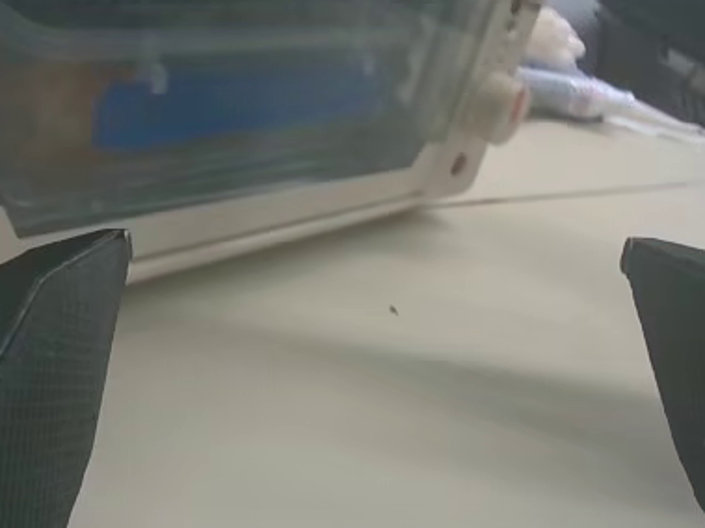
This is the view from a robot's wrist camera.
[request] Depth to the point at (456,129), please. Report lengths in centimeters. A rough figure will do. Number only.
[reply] 38
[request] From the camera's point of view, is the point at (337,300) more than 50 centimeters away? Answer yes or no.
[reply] no
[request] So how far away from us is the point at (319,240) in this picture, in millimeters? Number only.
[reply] 351
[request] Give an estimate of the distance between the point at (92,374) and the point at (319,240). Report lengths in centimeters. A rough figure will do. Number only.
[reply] 27
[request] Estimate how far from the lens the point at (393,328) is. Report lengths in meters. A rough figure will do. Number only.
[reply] 0.31
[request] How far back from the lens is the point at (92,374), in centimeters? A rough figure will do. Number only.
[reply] 9
